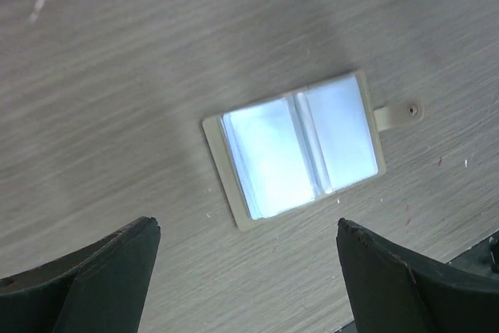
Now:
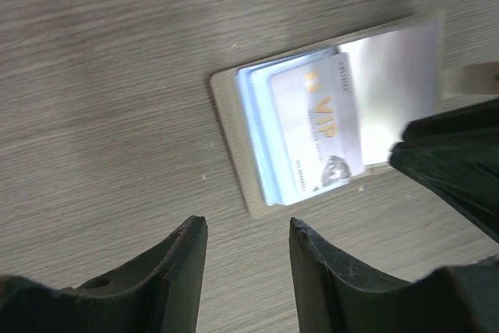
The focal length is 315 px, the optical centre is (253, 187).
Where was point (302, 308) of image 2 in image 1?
on the gripper
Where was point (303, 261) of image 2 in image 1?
on the gripper
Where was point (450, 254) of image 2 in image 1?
[441, 244]
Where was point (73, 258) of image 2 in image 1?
hidden
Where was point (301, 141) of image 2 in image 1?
[276, 172]
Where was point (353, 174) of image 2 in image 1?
[326, 189]
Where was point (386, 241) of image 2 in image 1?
hidden
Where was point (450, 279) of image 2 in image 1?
on the gripper
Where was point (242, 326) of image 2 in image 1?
out of view
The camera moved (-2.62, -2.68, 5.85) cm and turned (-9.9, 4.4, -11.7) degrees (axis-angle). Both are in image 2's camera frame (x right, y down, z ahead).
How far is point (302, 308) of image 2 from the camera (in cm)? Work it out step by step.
In image 1: it moves with the camera, so can't triangulate
Depth ≈ 10.9 cm
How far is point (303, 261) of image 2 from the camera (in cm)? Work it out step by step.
In image 1: it moves with the camera, so can't triangulate
Depth ≈ 10.7 cm
